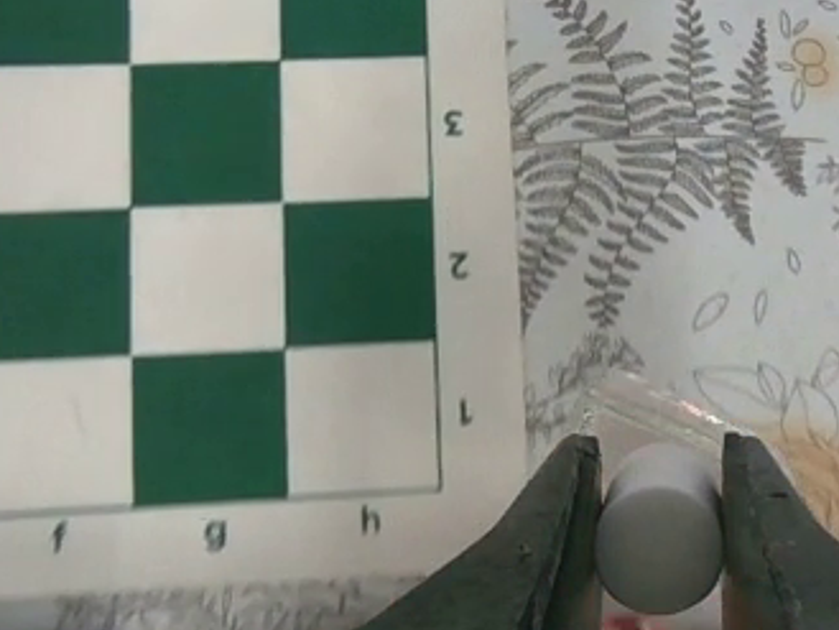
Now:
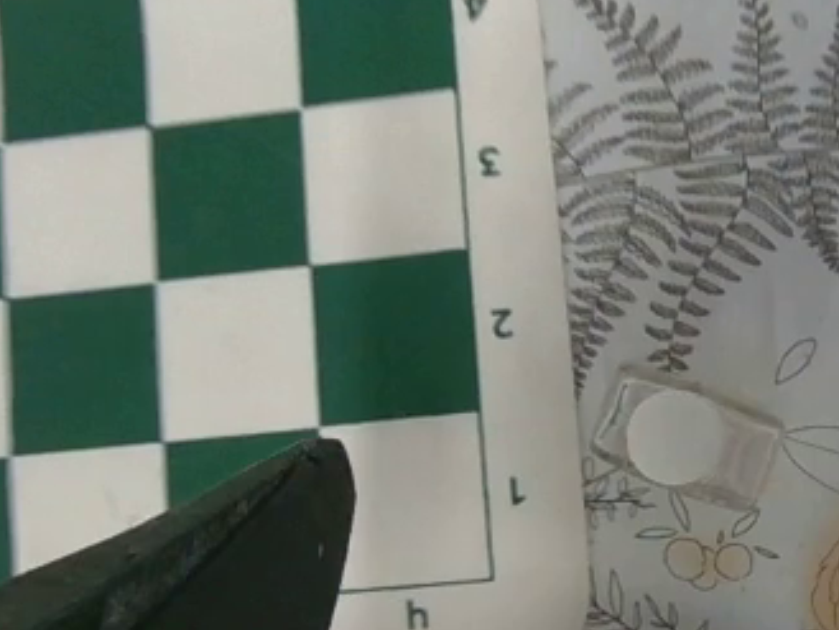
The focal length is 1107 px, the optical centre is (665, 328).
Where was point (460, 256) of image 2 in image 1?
[423, 204]
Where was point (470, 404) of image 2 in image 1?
[427, 334]
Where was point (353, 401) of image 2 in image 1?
[317, 326]
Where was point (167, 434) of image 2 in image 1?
[135, 349]
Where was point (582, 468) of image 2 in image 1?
[525, 394]
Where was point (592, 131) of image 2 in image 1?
[546, 104]
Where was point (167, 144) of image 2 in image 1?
[146, 81]
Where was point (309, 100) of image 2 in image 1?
[288, 54]
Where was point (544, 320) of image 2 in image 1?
[496, 264]
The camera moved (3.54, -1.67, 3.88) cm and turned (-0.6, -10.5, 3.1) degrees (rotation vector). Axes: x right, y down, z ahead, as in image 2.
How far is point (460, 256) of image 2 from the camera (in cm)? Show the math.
In image 1: (423, 204)
Lens distortion: small
With the camera's turn undone = (423, 204) rotated by (0.6, 10.5, -3.1) degrees = (623, 203)
Parallax in x = 623 - 460 = 163 px
Pixels from centre = 623 - 665 = -42 px
Depth = (focal length * move right - pixels from centre * move ahead) / parallax = (1107 * 3.54 - (-42) * 3.88) / 163 = (3918.78 - (-162.96)) / 163 = 4081.74 / 163 = 25.0 cm
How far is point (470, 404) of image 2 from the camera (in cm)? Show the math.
In image 1: (427, 334)
Lens distortion: small
With the camera's turn undone = (427, 334) rotated by (0.6, 10.5, -3.1) degrees = (634, 330)
Parallax in x = 634 - 470 = 164 px
Pixels from centre = 634 - 665 = -31 px
Depth = (focal length * move right - pixels from centre * move ahead) / parallax = (1107 * 3.54 - (-31) * 3.88) / 164 = (3918.78 - (-120.28)) / 164 = 4039.06 / 164 = 24.6 cm
